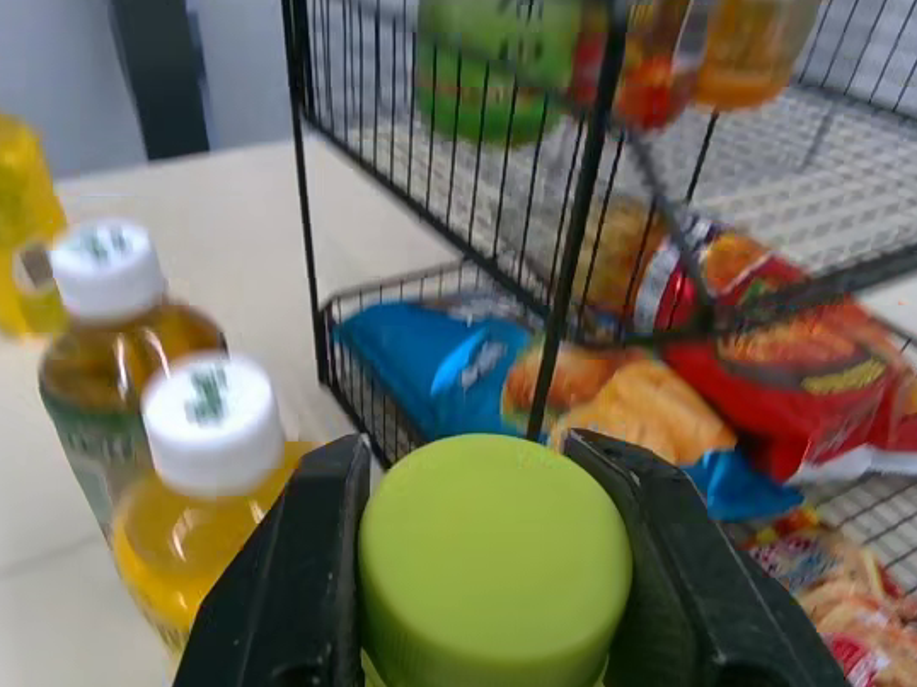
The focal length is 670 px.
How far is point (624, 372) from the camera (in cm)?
27.0
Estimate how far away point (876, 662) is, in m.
0.21
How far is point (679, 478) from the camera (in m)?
0.08
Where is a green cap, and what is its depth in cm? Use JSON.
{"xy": [490, 566], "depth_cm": 7.1}
